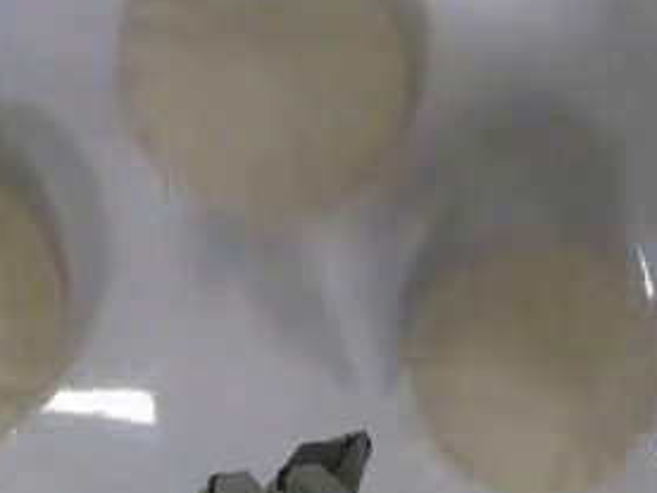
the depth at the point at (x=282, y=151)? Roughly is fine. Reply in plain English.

It's 0.24 m away.

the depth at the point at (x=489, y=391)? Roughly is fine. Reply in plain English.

It's 0.25 m away.

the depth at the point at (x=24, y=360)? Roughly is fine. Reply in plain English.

It's 0.24 m away.

